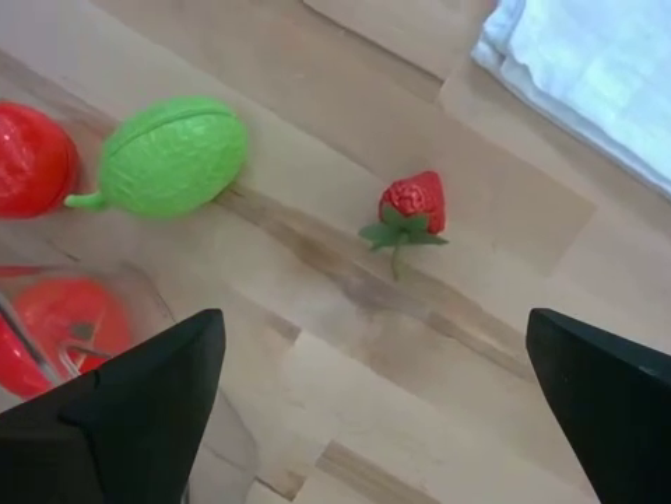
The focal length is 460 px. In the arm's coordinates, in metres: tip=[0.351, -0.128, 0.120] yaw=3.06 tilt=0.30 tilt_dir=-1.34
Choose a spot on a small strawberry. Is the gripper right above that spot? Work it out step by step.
Small strawberry: at (411, 207)
Spot straight below the gripper: (389, 269)
Gap right in the picture ≈ 0.010 m
Gap up in the picture ≈ 0.031 m
Picture right, in the arm's axes = (cos(yaw), sin(yaw)) = (cos(3.06), sin(3.06)) = (-0.997, 0.082)
Picture up, in the arm's axes = (-sin(yaw), cos(yaw)) = (-0.082, -0.997)
Move = gap right * picture right + gap up * picture up = 0.010 * (-0.997, 0.082) + 0.031 * (-0.082, -0.997) = (-0.013, -0.030) m
New position = tip + move = (0.351, -0.128) + (-0.013, -0.030) = (0.338, -0.158) m
Distance to move = sqrt((-0.013)^2 + (-0.030)^2) = 0.033 m
Lined up (within 0.02 m)? 0.033 >= 0.02, so no
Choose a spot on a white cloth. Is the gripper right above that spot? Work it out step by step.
White cloth: at (657, 97)
Spot straight below the gripper: (389, 269)
Gap right in the picture ≈ 0.126 m
Gap up in the picture ≈ 0.084 m
Picture right, in the arm's axes = (cos(yaw), sin(yaw)) = (cos(3.06), sin(3.06)) = (-0.997, 0.082)
Picture up, in the arm's axes = (-sin(yaw), cos(yaw)) = (-0.082, -0.997)
Move = gap right * picture right + gap up * picture up = 0.126 * (-0.997, 0.082) + 0.084 * (-0.082, -0.997) = (-0.133, -0.073) m
New position = tip + move = (0.351, -0.128) + (-0.133, -0.073) = (0.218, -0.201) m
Distance to move = sqrt((-0.133)^2 + (-0.073)^2) = 0.152 m
Lined up (within 0.02 m)? 0.152 >= 0.02, so no
